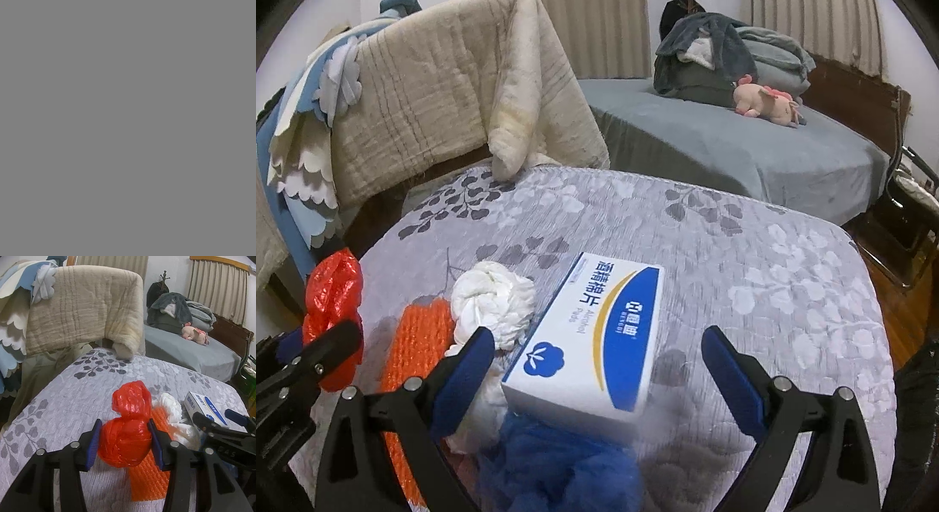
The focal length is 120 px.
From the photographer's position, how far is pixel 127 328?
32.3cm

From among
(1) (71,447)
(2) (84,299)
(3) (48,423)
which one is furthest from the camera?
(2) (84,299)

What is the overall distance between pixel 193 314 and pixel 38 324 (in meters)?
1.47

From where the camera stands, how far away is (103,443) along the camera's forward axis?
0.10 m

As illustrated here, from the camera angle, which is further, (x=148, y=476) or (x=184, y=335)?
(x=184, y=335)

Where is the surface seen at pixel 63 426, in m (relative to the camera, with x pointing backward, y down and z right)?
(-0.160, 0.064, -0.100)

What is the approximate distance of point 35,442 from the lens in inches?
4.90

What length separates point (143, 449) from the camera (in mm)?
92

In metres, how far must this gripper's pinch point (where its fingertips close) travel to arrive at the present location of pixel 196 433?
0.10

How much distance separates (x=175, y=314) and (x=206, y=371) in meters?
0.82

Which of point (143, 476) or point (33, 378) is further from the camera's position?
point (33, 378)

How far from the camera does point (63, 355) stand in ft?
4.38

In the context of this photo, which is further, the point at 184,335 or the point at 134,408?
the point at 184,335

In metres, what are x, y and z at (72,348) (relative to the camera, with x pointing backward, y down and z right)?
(-1.497, -0.492, -0.760)

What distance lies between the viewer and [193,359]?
23.49 inches

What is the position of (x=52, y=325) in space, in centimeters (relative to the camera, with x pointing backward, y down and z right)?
(-26.6, -17.0, -21.3)

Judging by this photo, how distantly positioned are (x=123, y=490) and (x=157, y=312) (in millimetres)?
1490

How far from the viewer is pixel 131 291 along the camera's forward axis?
11.97 inches

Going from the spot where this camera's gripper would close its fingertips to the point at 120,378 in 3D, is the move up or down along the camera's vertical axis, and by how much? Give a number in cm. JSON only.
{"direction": "up", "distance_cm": 5.5}

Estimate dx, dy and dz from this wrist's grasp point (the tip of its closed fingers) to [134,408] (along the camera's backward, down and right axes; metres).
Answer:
(0.020, -0.019, 0.010)

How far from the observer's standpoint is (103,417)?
0.19 meters

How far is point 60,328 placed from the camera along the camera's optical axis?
0.937ft

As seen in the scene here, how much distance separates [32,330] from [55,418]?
0.886 feet

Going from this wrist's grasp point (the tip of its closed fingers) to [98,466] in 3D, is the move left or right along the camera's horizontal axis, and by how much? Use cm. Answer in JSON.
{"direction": "left", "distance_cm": 3.3}

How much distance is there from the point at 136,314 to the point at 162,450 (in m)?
0.35

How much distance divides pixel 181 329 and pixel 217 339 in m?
1.41

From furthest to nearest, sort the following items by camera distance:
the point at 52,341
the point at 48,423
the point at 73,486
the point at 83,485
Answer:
1. the point at 52,341
2. the point at 48,423
3. the point at 83,485
4. the point at 73,486
